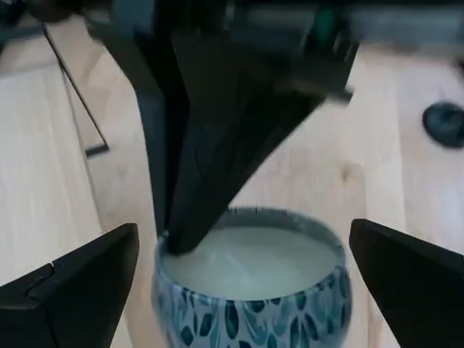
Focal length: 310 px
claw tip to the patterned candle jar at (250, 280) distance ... 19 mm.
